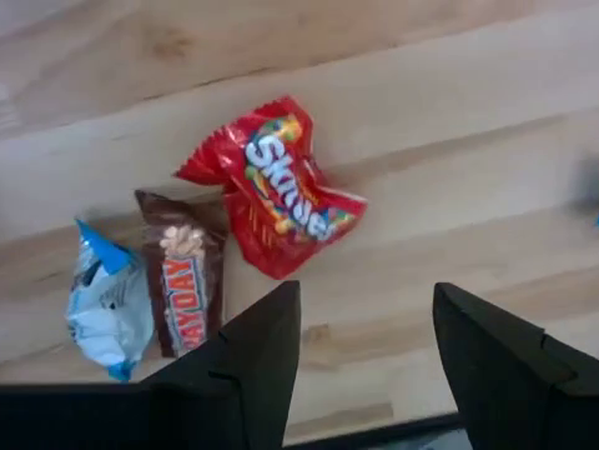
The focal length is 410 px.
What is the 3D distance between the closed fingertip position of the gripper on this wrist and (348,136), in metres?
0.092

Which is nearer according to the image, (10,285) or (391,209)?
(391,209)

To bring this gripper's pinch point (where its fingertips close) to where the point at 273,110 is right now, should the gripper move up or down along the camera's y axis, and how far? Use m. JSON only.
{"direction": "up", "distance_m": 0.066}

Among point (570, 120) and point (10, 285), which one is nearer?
point (570, 120)

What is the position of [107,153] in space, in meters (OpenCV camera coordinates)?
(-0.083, -0.031, 0.183)

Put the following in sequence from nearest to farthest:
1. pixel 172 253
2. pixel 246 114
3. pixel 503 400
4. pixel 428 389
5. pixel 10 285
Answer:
pixel 503 400 < pixel 246 114 < pixel 172 253 < pixel 10 285 < pixel 428 389

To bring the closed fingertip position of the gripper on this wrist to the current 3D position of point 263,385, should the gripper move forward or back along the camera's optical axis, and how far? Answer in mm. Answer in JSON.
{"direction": "back", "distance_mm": 39}

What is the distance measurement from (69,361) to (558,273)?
28.1 centimetres

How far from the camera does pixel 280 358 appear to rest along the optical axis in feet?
0.262

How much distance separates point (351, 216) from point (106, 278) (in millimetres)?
114

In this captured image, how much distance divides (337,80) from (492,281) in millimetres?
137

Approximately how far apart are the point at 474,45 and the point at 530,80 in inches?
1.20

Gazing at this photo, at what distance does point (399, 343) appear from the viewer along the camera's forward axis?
23.4 cm

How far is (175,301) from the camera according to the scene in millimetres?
196

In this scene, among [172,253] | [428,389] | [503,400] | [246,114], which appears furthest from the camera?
[428,389]

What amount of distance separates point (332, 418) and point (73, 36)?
249 millimetres

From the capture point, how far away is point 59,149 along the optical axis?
0.599ft

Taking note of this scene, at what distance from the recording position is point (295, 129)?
0.528ft

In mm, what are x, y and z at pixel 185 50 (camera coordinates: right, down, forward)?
(-45, -69, 164)

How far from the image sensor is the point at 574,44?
0.159 metres

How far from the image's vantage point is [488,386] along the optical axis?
0.074 meters

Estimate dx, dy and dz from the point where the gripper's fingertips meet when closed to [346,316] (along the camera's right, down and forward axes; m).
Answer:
(0.008, 0.031, 0.117)

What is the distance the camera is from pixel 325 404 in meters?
0.258

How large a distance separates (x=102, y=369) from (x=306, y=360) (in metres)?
0.118

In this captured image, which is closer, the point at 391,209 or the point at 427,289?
the point at 391,209

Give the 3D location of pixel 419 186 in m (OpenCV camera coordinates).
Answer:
(0.058, -0.018, 0.190)

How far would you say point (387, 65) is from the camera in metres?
0.165
